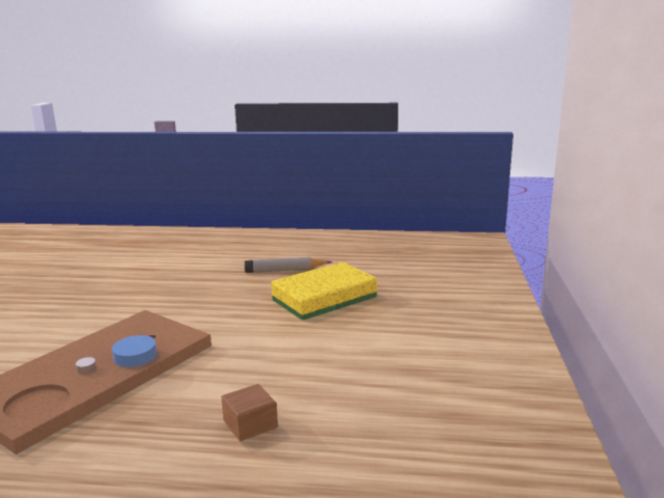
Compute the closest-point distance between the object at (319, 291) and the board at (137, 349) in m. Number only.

0.104

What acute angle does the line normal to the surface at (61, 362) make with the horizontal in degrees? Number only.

90

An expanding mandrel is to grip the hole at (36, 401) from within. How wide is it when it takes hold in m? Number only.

0.051

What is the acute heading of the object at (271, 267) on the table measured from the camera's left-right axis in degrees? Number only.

6

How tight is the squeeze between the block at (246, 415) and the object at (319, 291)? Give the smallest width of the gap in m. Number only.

0.167

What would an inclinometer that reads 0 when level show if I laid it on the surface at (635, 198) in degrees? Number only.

90

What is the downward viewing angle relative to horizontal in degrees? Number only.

20

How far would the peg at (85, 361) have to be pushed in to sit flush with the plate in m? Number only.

0.008

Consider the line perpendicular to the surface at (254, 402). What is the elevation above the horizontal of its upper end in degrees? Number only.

89

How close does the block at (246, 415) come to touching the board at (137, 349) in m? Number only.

0.102

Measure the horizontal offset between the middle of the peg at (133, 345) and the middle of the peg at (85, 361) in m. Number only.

0.044

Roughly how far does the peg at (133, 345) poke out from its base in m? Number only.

0.012

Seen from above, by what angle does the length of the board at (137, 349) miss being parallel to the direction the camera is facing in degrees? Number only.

36

